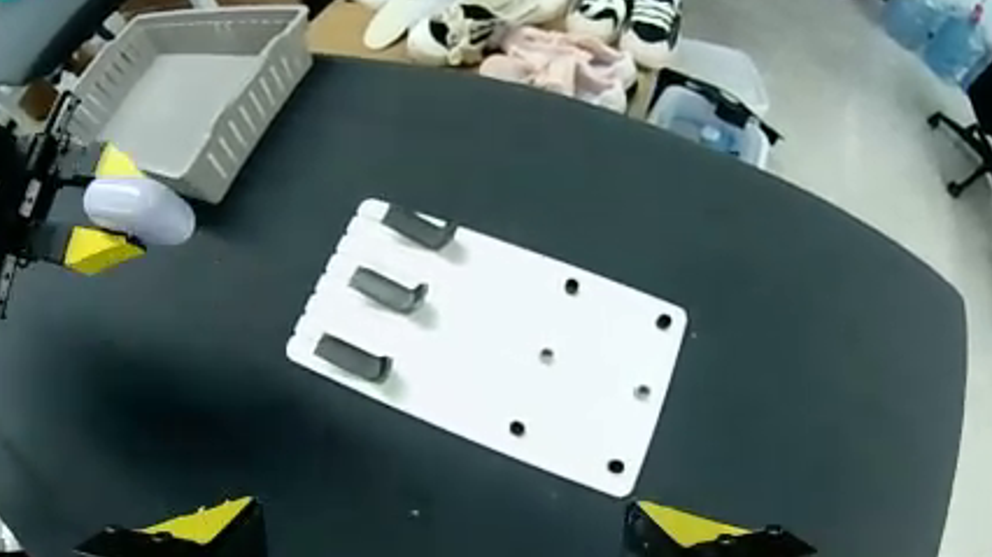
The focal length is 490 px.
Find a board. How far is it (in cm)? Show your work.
Position in the image: (494, 355)
Edges: (453, 432), (526, 251)
Size in pixels = sqrt((526 - 453)^2 + (432 - 251)^2) = 195 px
Physical size ≈ 15.9 cm
Depth = focal length * physical size / size in pixels = 490 * 15.9 / 195 = 40.0 cm
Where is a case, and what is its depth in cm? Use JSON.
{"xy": [136, 206], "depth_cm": 17.6}
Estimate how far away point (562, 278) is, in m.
0.390
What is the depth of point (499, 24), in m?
0.732
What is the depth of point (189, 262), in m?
0.452
